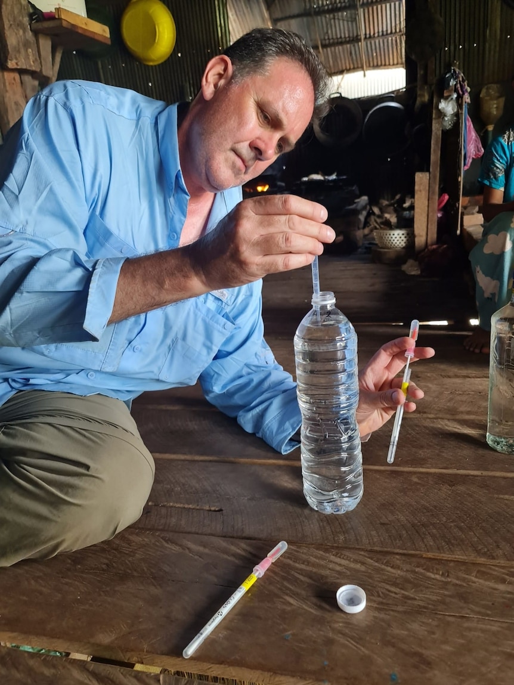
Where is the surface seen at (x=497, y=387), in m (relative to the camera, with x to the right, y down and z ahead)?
(0.66, 0.12, 1.43)

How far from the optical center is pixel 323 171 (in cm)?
615

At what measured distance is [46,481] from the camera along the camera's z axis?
1049 millimetres

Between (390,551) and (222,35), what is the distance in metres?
5.94

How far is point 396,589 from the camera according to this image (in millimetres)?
941

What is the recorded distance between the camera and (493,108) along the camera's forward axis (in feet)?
16.7

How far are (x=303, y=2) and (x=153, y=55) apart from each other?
6.79 ft

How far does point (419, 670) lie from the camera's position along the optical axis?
0.79 meters

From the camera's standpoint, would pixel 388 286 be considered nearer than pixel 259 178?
Yes

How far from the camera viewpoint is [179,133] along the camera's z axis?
144 cm

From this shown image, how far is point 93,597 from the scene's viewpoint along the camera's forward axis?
3.20 ft

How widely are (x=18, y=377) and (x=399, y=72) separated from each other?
7344mm

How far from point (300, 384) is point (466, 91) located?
3386 mm

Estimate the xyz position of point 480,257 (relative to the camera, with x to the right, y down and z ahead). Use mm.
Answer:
(1050, -397, 2438)

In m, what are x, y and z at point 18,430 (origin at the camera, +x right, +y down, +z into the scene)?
(-0.52, 0.19, 1.12)

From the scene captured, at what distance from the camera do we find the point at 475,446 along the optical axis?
1417 millimetres

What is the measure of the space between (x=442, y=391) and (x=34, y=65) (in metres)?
2.89

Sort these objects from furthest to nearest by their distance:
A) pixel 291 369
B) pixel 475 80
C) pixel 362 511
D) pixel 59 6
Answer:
pixel 475 80
pixel 59 6
pixel 291 369
pixel 362 511

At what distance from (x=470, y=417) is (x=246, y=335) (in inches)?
29.1

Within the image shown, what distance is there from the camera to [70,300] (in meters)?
0.97

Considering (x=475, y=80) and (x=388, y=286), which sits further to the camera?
(x=475, y=80)

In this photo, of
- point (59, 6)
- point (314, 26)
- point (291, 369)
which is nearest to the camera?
point (291, 369)
